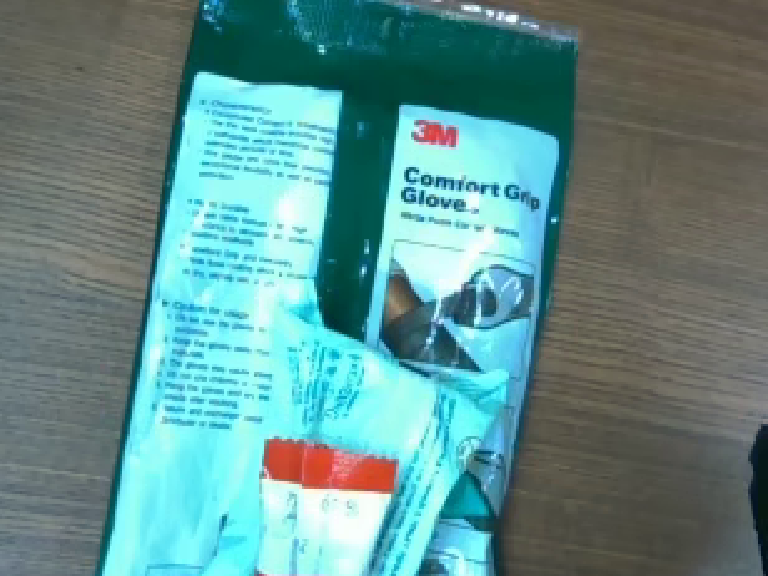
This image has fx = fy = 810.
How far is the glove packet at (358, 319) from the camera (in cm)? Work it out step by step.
Actual size ≈ 12.7 cm
Opposite edges: (148, 283), (531, 350)
Size in pixels = √((531 − 148)² + (350 − 283)²) = 389 px
Distance = focal length × actual size / size in pixels = 810 × 12.7 / 389 = 26.4 cm
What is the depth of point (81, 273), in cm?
26.7
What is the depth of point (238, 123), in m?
0.272
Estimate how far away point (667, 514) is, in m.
0.278
